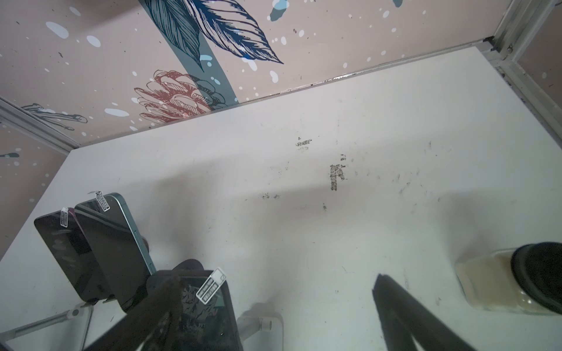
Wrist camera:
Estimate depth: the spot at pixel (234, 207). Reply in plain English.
That's 14.2 in.
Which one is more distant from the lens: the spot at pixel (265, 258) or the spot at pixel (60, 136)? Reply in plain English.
My answer is the spot at pixel (60, 136).
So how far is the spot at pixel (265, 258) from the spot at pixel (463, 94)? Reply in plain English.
roughly 16.3 in
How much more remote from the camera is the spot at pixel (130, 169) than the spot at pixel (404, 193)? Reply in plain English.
About 8.7 in further away.
